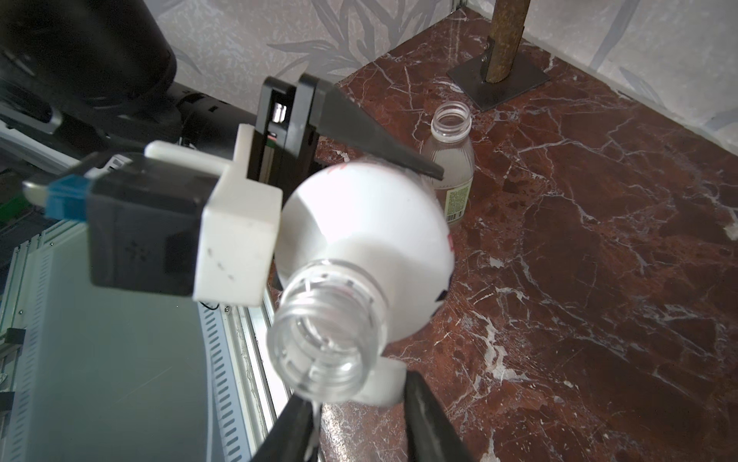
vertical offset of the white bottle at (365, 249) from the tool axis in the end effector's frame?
Up: 1.8 in.
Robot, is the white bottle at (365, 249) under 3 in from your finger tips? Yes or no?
Yes.
